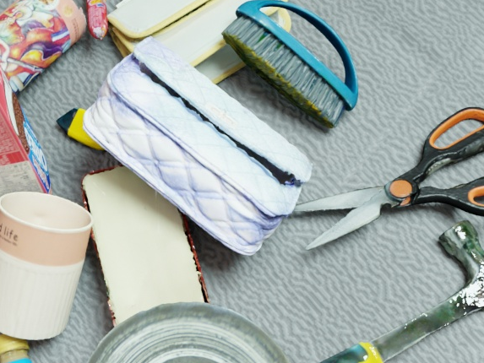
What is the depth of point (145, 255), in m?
0.649
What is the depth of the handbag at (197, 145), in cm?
66.6
